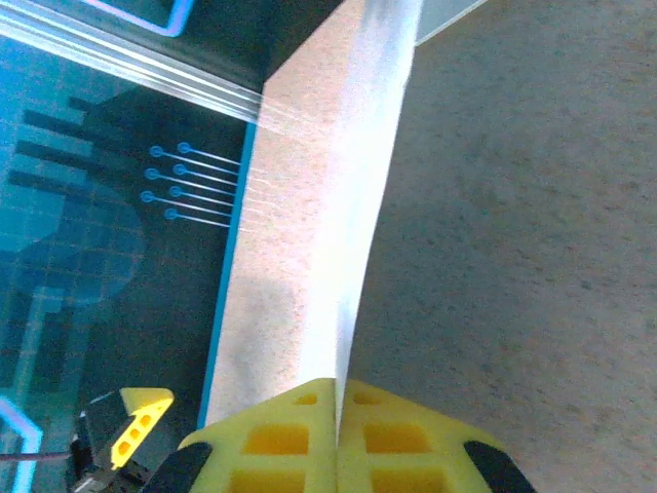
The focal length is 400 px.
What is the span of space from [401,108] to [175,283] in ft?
1.56

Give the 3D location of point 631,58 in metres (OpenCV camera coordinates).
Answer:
(0.129, -0.083, 0.171)

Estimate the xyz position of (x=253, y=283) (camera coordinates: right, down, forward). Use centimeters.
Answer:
(-9.8, 4.3, 51.5)

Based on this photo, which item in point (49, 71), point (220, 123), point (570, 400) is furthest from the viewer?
point (220, 123)

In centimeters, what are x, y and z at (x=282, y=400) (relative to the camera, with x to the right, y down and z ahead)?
(-0.9, 2.9, 7.9)

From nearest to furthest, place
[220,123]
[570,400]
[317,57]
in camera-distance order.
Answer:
1. [570,400]
2. [317,57]
3. [220,123]

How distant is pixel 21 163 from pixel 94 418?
408 millimetres

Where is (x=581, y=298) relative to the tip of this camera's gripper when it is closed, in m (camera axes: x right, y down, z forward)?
(0.106, -0.014, 0.077)

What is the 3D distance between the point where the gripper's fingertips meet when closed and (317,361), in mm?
258

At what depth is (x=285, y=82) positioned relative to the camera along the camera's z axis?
0.55 meters

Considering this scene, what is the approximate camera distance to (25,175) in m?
0.54

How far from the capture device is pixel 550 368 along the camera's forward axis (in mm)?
175

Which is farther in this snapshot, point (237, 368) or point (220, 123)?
point (220, 123)

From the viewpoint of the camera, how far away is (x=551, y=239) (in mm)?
186

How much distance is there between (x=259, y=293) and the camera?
1.610 ft

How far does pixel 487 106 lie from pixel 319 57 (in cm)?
28.9

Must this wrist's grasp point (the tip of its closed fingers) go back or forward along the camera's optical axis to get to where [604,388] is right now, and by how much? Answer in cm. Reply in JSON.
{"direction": "forward", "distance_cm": 6.4}

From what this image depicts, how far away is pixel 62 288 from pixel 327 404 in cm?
61.1

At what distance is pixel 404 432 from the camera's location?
2.79 inches

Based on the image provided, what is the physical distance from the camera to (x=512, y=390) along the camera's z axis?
0.19 metres

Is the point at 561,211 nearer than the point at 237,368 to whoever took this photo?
Yes

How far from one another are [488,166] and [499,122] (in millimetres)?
25

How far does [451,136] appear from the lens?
0.840 ft

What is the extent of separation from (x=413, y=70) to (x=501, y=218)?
153 millimetres

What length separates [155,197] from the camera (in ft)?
2.06

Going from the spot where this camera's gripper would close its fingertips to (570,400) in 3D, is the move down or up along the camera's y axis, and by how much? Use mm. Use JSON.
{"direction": "down", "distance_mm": 28}
